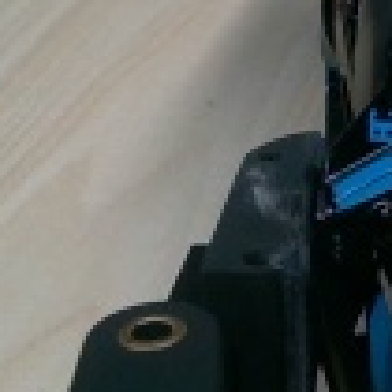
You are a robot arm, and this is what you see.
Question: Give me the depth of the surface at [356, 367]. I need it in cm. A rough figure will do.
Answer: Roughly 9 cm from the viewpoint.

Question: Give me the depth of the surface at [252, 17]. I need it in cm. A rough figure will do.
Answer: Roughly 20 cm from the viewpoint.

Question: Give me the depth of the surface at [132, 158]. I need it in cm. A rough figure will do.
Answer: Roughly 18 cm from the viewpoint.

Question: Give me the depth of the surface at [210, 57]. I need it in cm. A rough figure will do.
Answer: Roughly 19 cm from the viewpoint.

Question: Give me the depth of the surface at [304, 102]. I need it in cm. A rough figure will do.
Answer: Roughly 18 cm from the viewpoint.

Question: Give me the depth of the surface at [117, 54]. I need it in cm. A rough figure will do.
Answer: Roughly 20 cm from the viewpoint.

